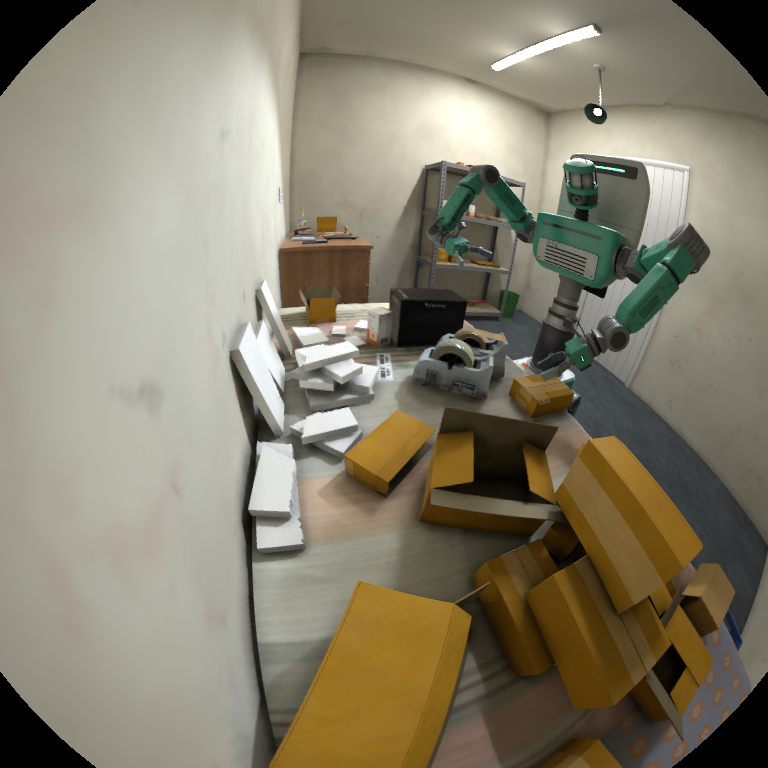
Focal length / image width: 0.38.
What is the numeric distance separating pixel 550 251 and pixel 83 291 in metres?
1.31

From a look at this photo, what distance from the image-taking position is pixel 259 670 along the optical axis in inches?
9.19

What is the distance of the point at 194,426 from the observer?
0.28m

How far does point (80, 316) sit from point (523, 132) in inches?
147.54

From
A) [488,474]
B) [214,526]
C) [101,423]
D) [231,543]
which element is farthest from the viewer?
[488,474]

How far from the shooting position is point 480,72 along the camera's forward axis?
4.777 ft

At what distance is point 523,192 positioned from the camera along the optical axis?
2109 millimetres

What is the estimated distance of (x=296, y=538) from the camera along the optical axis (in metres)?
0.39

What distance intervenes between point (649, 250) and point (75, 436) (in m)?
1.20

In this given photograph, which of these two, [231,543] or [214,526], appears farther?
[231,543]

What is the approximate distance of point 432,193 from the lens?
2349mm

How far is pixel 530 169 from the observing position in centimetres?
232.3

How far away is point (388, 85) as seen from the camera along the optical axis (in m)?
1.61

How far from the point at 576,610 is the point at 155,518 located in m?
0.42

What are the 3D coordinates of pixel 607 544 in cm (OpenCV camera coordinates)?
(25.9, 18.6, 22.7)

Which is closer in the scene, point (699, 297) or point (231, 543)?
point (231, 543)

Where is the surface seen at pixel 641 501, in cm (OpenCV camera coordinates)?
(26.9, 12.3, 19.9)

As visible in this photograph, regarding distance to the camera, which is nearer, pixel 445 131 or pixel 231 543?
pixel 231 543

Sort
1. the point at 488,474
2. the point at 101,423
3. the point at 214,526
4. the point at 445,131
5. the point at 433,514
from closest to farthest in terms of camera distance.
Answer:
1. the point at 101,423
2. the point at 214,526
3. the point at 433,514
4. the point at 488,474
5. the point at 445,131

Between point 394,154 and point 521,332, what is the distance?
2.14 metres

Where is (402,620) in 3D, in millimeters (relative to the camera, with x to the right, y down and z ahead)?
(19, 244, 228)

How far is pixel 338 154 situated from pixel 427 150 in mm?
839

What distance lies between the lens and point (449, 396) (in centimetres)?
75.8
